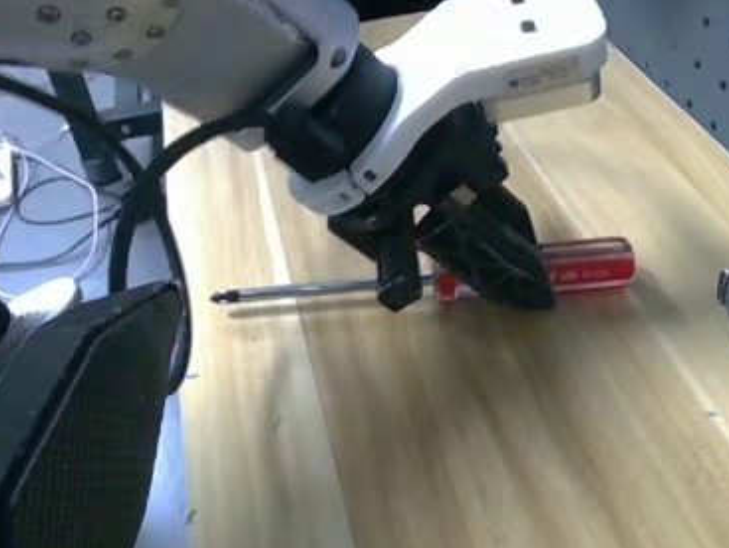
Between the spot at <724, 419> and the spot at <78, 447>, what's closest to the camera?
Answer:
Closer: the spot at <78, 447>
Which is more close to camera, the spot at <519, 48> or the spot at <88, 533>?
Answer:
It's the spot at <88, 533>.
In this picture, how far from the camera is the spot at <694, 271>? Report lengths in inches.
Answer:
Looks like 13.6 inches.
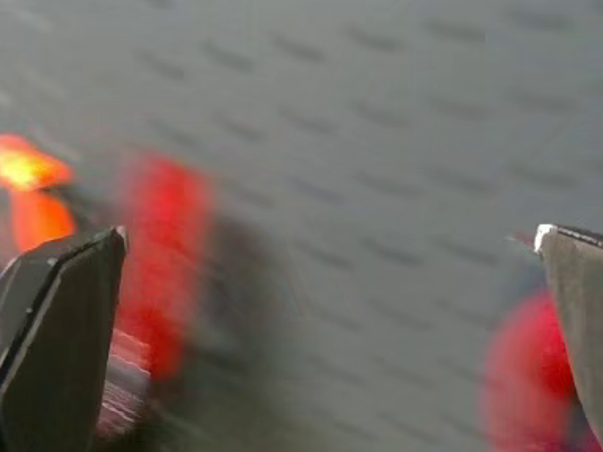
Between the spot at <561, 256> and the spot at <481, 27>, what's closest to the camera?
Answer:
Closer: the spot at <561, 256>
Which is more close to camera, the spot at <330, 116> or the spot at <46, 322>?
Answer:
It's the spot at <46, 322>.
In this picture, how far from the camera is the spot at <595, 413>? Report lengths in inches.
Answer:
Looks like 3.7 inches.
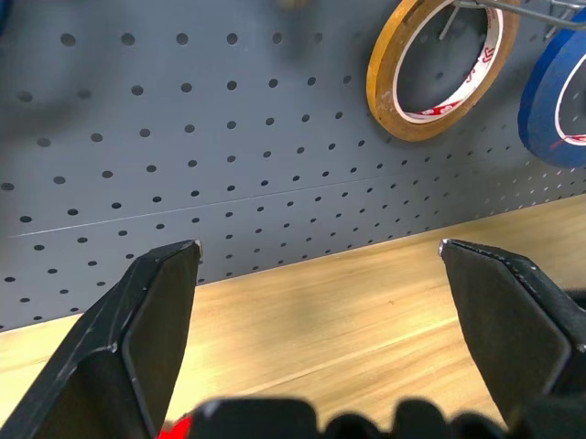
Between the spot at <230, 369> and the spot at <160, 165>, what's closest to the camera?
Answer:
Closer: the spot at <160, 165>
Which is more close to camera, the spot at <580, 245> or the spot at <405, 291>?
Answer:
It's the spot at <405, 291>.
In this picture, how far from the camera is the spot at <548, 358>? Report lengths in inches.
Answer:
Looks like 2.5 inches.
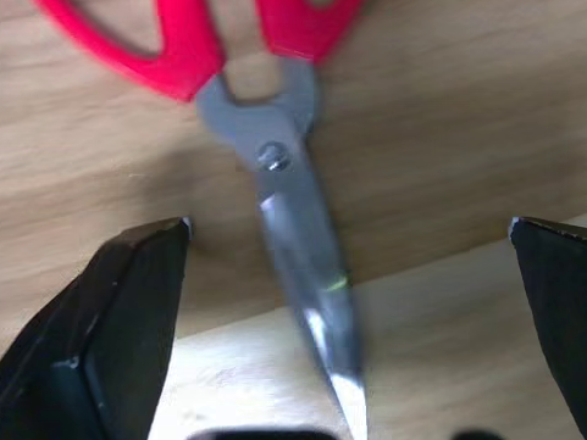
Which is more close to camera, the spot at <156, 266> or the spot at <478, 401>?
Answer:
It's the spot at <156, 266>.
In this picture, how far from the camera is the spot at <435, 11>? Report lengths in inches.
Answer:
Looks like 4.3 inches.
